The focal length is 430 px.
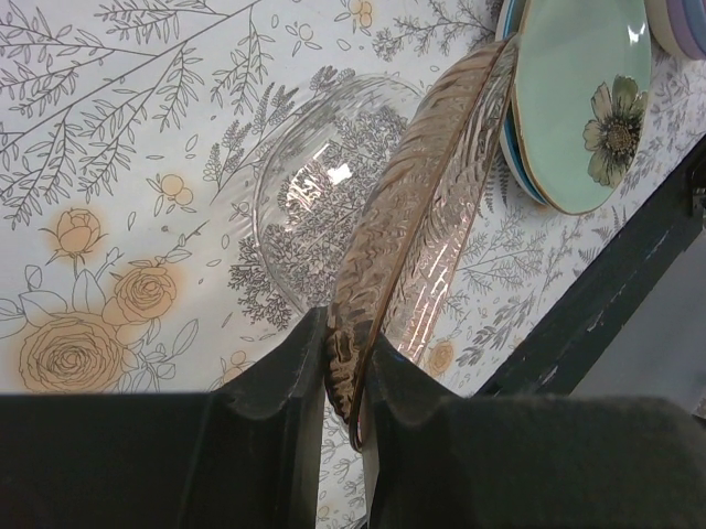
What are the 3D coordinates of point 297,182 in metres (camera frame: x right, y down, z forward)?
(-0.026, -0.047, 0.237)

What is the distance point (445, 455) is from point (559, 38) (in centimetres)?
37.8

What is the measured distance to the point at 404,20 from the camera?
0.258 m

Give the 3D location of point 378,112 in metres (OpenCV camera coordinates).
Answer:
(0.021, -0.094, 0.259)

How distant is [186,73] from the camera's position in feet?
0.642

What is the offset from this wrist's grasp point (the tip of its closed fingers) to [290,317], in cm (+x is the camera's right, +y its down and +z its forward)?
(-3.0, 1.1, 10.1)

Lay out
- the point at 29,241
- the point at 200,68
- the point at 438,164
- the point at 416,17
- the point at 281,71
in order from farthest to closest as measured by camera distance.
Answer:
the point at 416,17
the point at 281,71
the point at 200,68
the point at 29,241
the point at 438,164

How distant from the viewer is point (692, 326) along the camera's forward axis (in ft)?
2.220

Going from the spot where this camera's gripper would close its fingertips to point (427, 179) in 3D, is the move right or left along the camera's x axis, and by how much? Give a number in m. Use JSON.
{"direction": "right", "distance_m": 0.025}

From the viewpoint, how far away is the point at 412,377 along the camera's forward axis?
8.8 centimetres

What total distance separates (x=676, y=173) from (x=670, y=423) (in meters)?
0.649

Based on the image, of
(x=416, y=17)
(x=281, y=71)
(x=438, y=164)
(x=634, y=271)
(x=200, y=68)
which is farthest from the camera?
(x=634, y=271)

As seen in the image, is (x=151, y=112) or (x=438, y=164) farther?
(x=151, y=112)

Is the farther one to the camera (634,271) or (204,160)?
(634,271)

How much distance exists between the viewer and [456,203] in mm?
149

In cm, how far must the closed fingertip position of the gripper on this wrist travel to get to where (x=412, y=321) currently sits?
2.4

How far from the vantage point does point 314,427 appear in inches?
3.77

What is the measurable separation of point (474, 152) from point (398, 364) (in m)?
0.084

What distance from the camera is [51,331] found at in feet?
0.603

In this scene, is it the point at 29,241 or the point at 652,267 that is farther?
the point at 652,267

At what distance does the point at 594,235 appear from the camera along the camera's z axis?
1.435 feet

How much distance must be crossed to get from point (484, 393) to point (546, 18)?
0.300 meters

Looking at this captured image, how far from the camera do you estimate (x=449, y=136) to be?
126 millimetres

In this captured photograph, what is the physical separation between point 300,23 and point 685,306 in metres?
0.705

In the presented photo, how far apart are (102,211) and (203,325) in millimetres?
73

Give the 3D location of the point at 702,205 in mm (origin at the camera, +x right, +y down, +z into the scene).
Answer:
(487, -86, 581)

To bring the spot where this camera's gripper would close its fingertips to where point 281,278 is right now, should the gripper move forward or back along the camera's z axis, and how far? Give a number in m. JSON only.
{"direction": "forward", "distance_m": 0.093}
